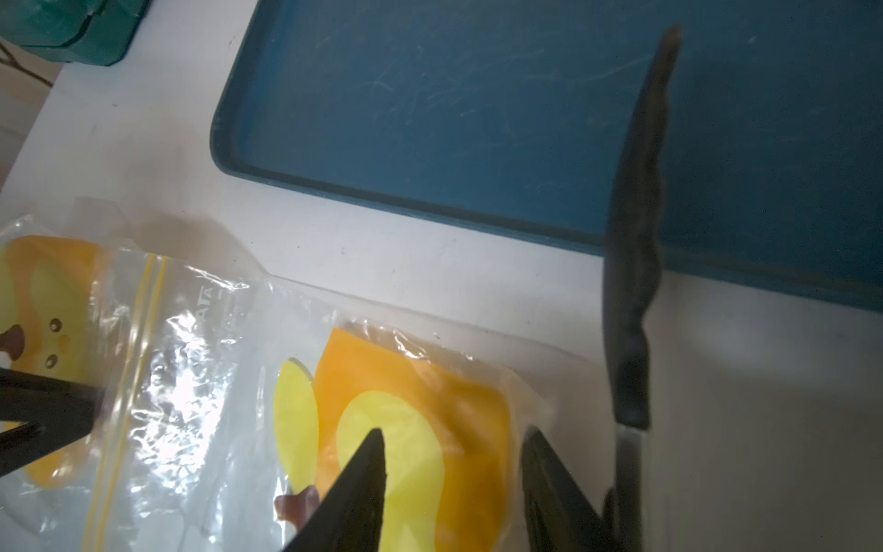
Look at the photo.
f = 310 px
Only counting the approach direction, the dark blue tray at (452, 112) is forward of the fingertip plane by 92 millimetres.
Centering the claw on the dark blue tray at (452, 112) means moving it 0 millimetres to the right and 85 millimetres up.
